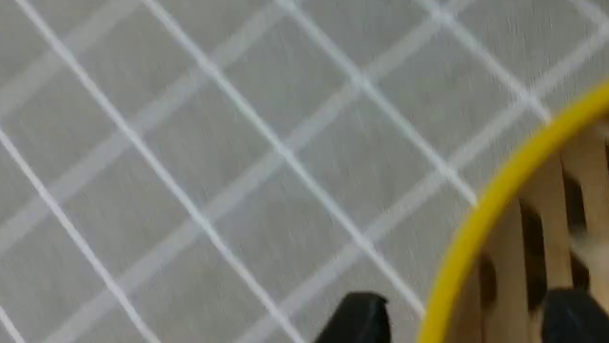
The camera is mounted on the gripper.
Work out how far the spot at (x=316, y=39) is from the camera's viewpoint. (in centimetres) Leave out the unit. 33.3
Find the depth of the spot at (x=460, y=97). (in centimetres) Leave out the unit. 30.5
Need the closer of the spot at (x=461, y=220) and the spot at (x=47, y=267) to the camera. spot at (x=461, y=220)
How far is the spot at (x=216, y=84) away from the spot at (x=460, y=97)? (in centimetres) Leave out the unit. 9.7
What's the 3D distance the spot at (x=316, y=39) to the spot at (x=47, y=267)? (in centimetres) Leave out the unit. 13.4
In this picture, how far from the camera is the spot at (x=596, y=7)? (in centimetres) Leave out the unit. 29.2
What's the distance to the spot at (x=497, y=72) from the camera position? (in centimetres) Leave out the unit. 30.2
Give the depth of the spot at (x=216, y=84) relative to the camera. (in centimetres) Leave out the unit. 34.3
